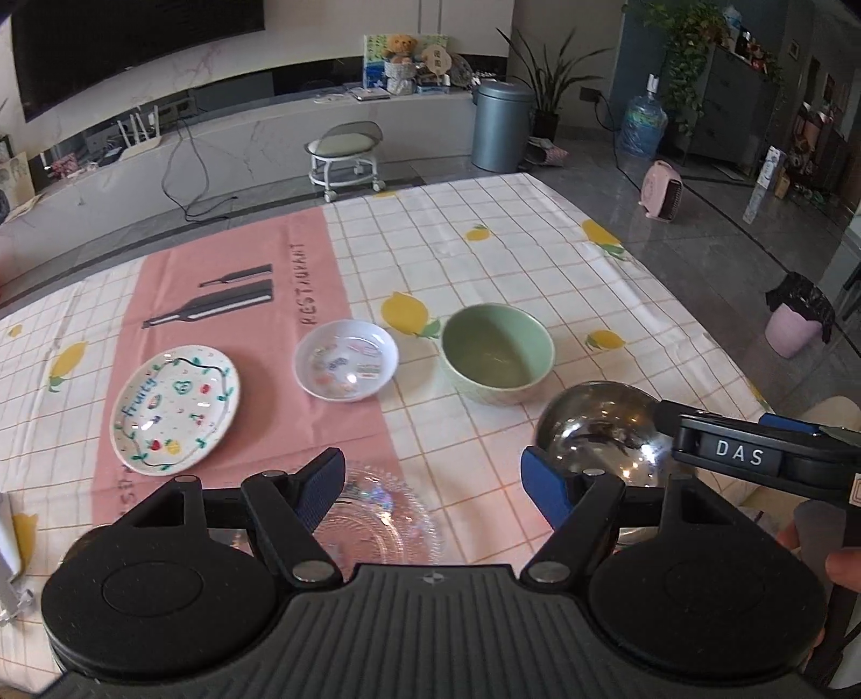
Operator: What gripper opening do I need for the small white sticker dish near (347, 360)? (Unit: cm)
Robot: The small white sticker dish near (347, 360): about 10 cm.
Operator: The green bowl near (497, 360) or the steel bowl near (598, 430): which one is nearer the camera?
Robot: The steel bowl is closer to the camera.
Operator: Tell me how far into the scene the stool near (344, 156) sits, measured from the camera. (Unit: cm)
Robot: Estimated at 135 cm.
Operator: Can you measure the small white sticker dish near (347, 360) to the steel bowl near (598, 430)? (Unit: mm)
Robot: Just about 235 mm.
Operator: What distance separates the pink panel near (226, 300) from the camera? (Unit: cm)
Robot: Roughly 43 cm.
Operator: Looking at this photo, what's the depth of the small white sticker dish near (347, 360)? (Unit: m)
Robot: Roughly 0.38 m.
